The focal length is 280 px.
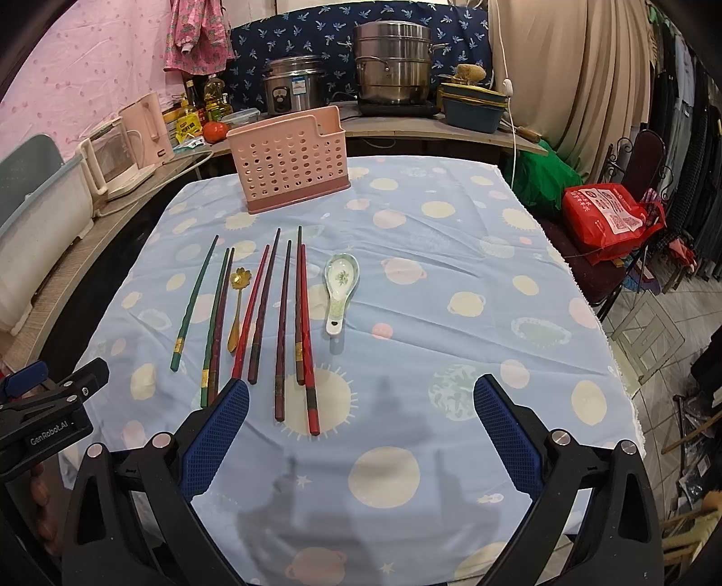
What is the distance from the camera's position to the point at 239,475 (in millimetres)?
174

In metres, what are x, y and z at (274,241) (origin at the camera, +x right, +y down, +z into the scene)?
(-0.125, -0.086, 0.371)

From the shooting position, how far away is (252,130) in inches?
13.11

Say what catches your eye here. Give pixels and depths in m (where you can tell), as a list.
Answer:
- gold flower-headed spoon (237, 307): 0.294 m
- pink perforated utensil holder (289, 158): 0.389 m
- white ceramic spoon (341, 289): 0.298 m
- red bag (609, 217)

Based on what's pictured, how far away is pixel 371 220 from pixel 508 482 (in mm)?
358

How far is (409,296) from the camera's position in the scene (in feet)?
0.949

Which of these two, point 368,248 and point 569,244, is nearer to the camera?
point 368,248

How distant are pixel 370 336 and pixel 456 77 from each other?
3.627 ft

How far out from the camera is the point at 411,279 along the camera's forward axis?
1.005 ft

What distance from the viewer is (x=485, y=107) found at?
0.620 metres

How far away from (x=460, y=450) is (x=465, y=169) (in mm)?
553

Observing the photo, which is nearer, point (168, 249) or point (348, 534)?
point (348, 534)

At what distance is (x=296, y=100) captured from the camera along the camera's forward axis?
817 mm

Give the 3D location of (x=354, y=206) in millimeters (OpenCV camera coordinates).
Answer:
(-14, -152, 420)

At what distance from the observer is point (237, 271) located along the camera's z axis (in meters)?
0.322

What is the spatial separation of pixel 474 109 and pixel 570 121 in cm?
70.6

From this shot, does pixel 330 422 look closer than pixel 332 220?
Yes

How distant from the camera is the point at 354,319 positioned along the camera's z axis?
0.895ft
